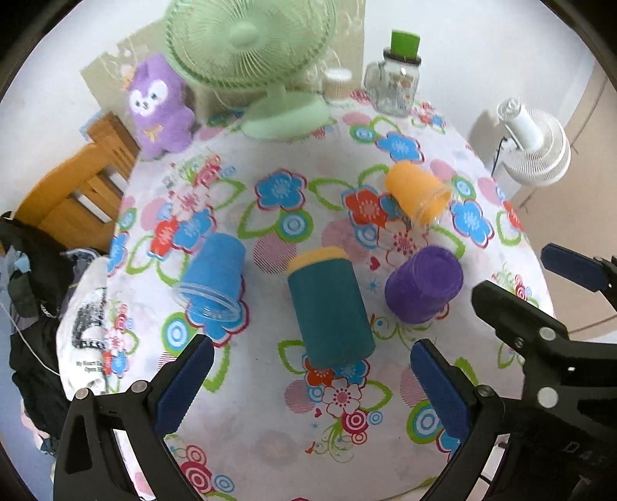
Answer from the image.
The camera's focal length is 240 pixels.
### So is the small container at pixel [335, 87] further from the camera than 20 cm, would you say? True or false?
true

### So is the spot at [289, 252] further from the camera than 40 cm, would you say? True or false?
false

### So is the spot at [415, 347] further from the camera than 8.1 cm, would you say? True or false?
true

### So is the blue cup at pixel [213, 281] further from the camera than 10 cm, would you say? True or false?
true

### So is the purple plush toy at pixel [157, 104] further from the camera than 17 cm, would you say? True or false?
true

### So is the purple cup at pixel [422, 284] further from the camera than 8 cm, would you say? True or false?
true

